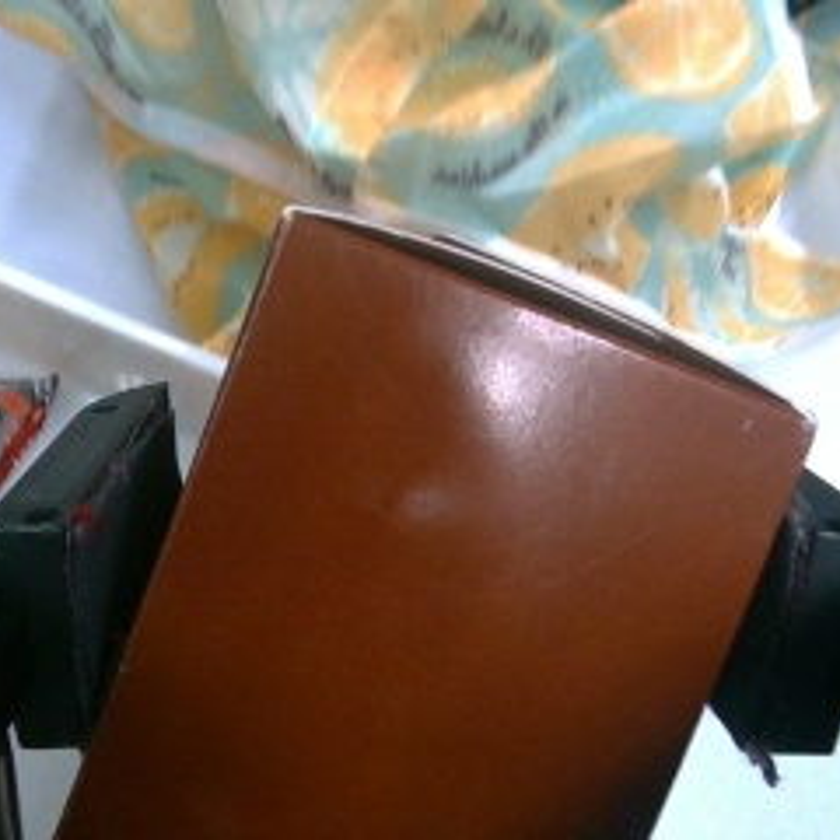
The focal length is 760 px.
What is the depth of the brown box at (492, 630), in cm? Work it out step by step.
Physical span ≈ 5.2 cm
Endpoints: (181, 516), (700, 706)
Span in pixels = √((700 - 181)² + (706 - 516)²) = 553 px
Depth = focal length · physical span / span in pixels = 760 · 5.2 / 553 = 7.1 cm
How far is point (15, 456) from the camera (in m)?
0.184
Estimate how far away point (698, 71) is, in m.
0.162
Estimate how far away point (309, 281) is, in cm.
6.6
